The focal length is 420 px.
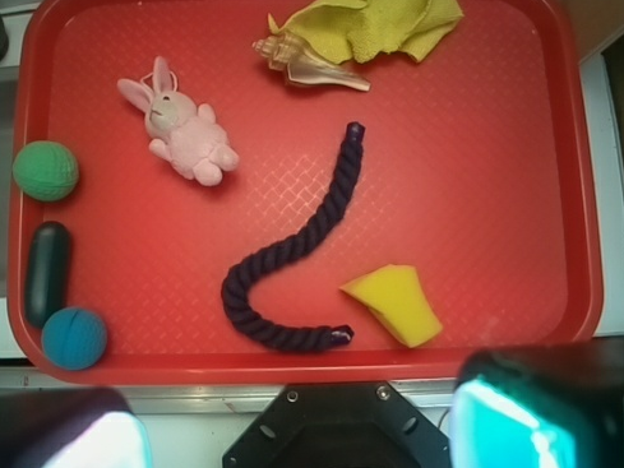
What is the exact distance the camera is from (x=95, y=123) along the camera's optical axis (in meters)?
0.30

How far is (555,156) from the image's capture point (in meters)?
0.30

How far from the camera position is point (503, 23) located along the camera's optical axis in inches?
12.48

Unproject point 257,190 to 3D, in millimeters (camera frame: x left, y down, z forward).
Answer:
(38, -30, 291)

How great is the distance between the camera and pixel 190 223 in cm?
28.6

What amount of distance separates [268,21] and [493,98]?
170 mm

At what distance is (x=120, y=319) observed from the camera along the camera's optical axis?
0.28 m

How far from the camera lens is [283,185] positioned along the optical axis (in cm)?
29.2

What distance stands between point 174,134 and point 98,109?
0.08 metres

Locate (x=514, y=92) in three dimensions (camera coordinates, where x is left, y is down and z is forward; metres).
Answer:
(-0.148, -0.104, 0.309)

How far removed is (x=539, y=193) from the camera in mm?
299

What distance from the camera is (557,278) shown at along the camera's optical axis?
0.955 feet

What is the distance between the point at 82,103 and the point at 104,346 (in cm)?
17.2

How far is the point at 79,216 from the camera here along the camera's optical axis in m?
0.28

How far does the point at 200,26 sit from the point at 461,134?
0.20 metres

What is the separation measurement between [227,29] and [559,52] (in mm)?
242

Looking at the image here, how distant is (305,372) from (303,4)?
0.26 metres

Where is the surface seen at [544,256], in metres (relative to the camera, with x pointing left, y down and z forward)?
(-0.163, 0.016, 0.292)
